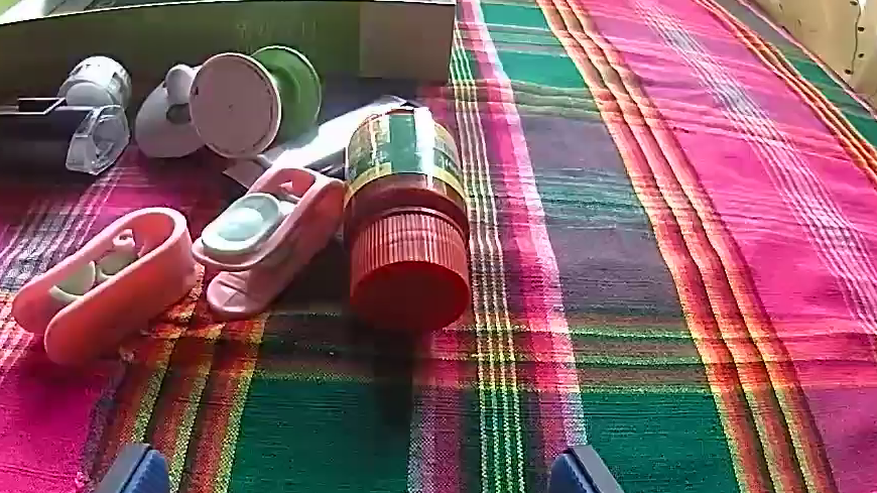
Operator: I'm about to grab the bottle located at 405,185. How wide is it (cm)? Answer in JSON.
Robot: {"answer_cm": 2.9}
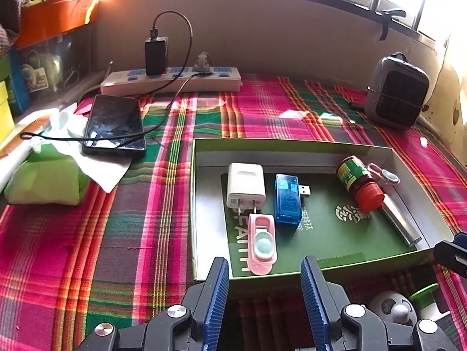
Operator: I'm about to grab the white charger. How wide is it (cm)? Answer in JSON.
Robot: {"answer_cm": 3.2}
